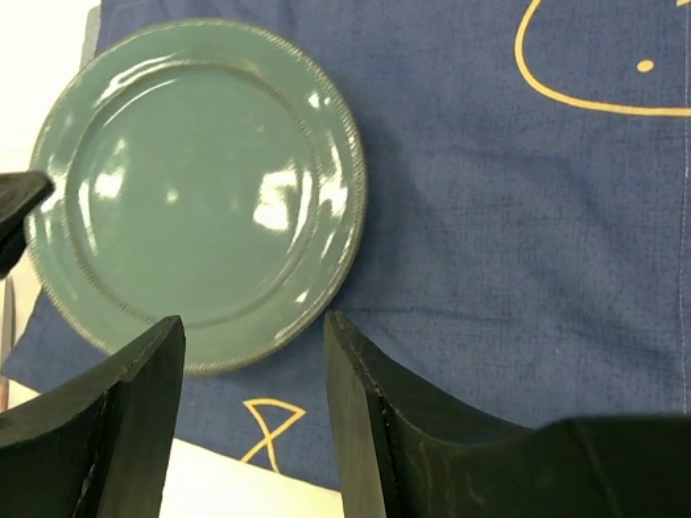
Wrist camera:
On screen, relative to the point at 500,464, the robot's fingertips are higher.
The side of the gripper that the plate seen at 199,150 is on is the left.
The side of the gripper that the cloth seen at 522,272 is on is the right.
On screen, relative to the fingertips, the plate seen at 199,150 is higher.
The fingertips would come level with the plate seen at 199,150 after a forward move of 0.190 meters.
